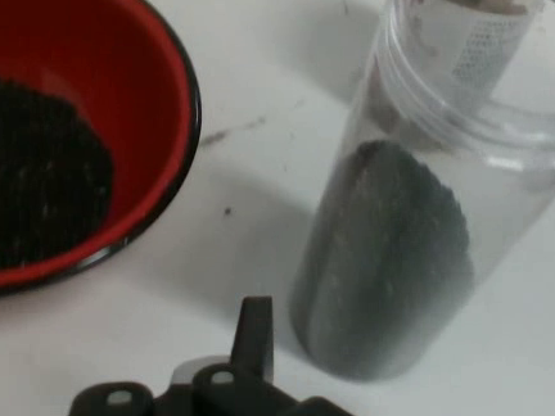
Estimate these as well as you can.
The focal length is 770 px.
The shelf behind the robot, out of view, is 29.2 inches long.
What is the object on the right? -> A clear jar
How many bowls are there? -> One bowl
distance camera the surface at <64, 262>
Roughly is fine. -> Maybe 10 inches.
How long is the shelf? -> 29.2 inches
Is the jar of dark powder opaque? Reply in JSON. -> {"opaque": false, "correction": "The jar is clear, so the dark powder shows through."}
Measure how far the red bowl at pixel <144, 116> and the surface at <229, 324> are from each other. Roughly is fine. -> I'd say 4 inches.
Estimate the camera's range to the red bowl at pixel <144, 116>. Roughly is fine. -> It's roughly 13 inches from the lens.
